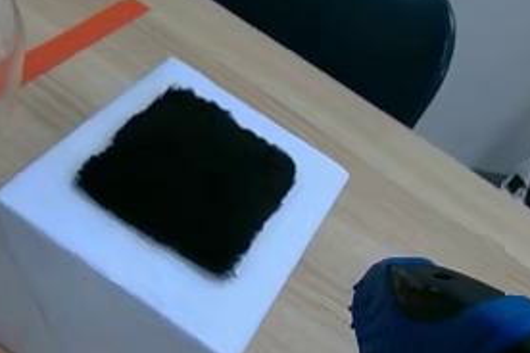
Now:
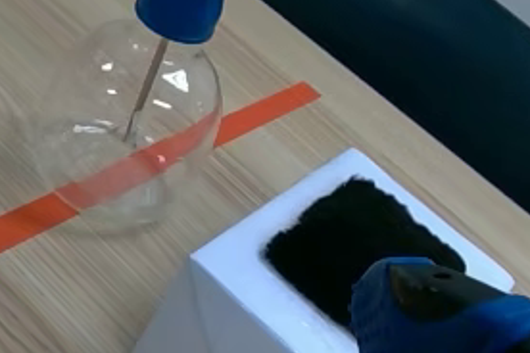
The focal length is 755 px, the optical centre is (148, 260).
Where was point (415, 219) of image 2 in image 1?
[240, 124]
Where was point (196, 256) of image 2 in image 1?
[0, 194]
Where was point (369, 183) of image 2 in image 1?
[188, 92]
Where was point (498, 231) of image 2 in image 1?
[342, 126]
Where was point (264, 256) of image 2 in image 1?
[76, 185]
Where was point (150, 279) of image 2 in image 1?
out of view
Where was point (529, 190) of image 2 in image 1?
[370, 81]
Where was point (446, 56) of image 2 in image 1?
out of view
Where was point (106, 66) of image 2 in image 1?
out of view
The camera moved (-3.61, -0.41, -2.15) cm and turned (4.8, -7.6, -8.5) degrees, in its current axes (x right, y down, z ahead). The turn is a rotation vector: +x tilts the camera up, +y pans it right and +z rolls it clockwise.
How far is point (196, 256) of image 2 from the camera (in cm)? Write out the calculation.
Same point in image 1: (0, 194)
Lens distortion: small
Corrected for the turn = (0, 194) rotated by (-4.8, 7.6, 8.5) degrees = (109, 244)
Disparity in x = 109 - 196 = -87 px
Pixels from centre = 109 - 148 = -39 px
Depth = (focal length * move right - pixels from centre * move ahead) / disparity = (755 * (-3.61) - (-39) * (-2.15)) / (-87) = (-2725.55 - 83.85) / (-87) = -2809.4 / (-87) = 32.3 cm
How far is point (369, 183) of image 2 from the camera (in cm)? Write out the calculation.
Same point in image 1: (188, 92)
Lens distortion: small
Corrected for the turn = (188, 92) rotated by (-4.8, 7.6, 8.5) degrees = (308, 170)
Disparity in x = 308 - 369 = -61 px
Pixels from centre = 308 - 148 = 160 px
Depth = (focal length * move right - pixels from centre * move ahead) / disparity = (755 * (-3.61) - 160 * (-2.15)) / (-61) = (-2725.55 - (-344)) / (-61) = -2381.55 / (-61) = 39.0 cm
